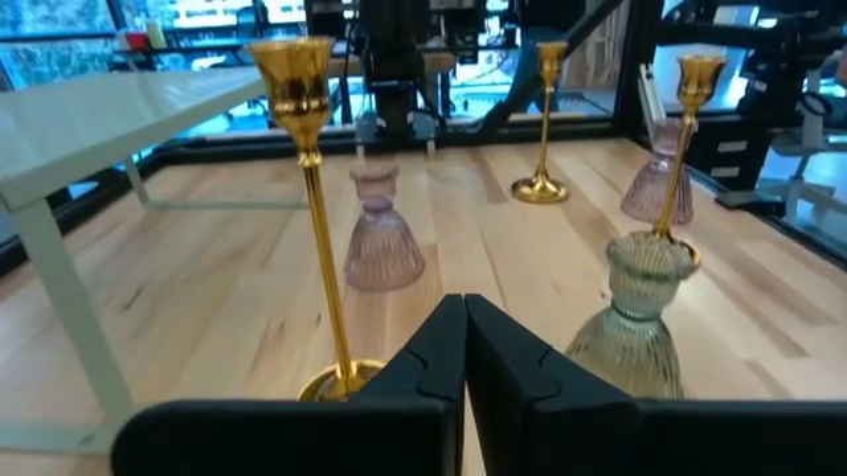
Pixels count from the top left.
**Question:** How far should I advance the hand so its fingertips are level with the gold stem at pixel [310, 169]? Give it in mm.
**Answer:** 82 mm

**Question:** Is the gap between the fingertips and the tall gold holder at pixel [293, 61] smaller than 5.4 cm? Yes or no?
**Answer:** no

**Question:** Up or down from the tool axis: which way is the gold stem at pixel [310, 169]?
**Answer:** up

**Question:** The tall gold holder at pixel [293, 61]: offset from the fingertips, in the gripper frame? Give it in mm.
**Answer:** 58 mm left, 64 mm up, 67 mm forward

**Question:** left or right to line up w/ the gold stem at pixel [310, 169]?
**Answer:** left

